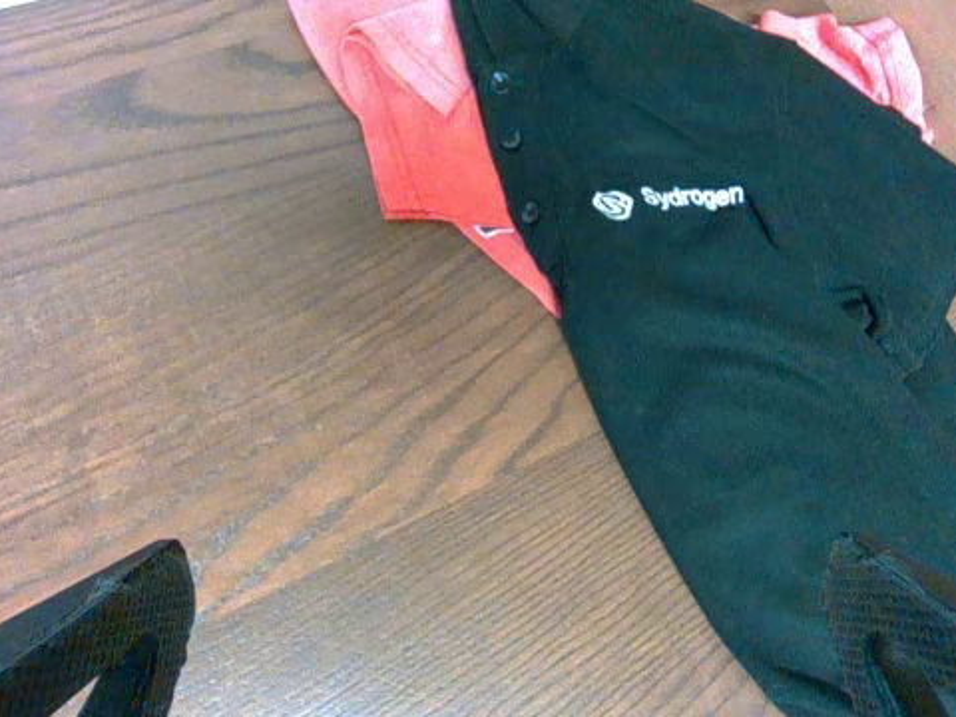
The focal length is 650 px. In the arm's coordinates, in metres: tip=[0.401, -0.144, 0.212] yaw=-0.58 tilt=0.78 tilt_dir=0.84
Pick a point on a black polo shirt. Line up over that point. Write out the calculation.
Black polo shirt: at (757, 236)
Spot straight below the gripper: (434, 588)
Error right in the picture ≈ 0.169 m
Error up in the picture ≈ 0.184 m
Picture right, in the arm's axes = (cos(yaw), sin(yaw)) = (cos(-0.58), sin(-0.58)) = (0.836, -0.548)
Picture up, in the arm's axes = (-sin(yaw), cos(yaw)) = (0.548, 0.836)
Move = error right · picture right + error up · picture up = 0.169 · (0.836, -0.548) + 0.184 · (0.548, 0.836) = (0.242, 0.061) m
New position = tip + move = (0.401, -0.144) + (0.242, 0.061) = (0.643, -0.083) m
Length of the move = √(0.242² + 0.061²) = 0.250 m
Lined up before the move (within 0.02 m)? 0.250 ≥ 0.02, so no
